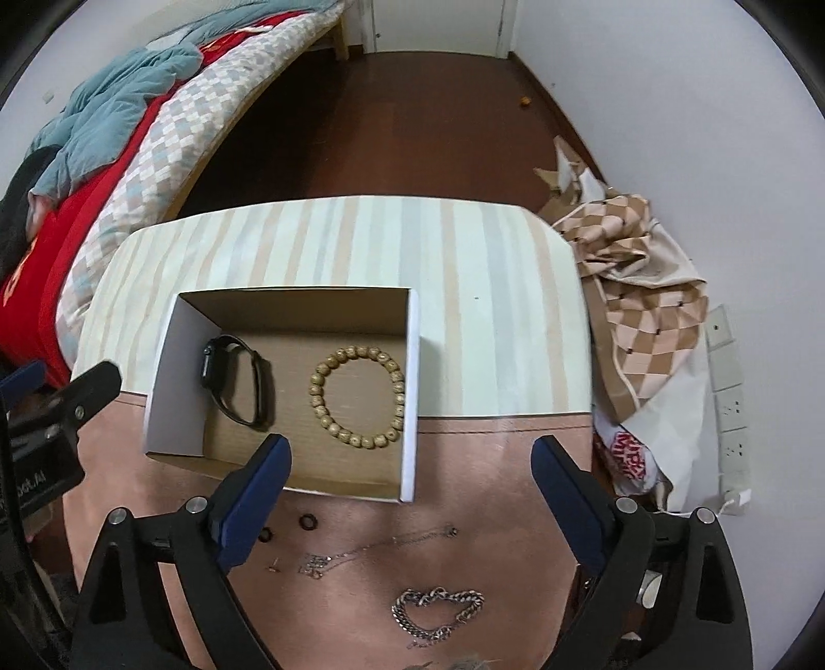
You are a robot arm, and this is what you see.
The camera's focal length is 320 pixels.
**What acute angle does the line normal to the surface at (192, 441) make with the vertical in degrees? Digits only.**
89

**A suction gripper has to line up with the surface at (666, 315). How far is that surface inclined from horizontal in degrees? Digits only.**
43

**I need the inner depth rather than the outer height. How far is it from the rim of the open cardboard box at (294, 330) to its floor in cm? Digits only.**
7.0

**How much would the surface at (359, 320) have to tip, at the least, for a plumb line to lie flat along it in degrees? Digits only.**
4

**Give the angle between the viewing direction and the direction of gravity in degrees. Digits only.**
21

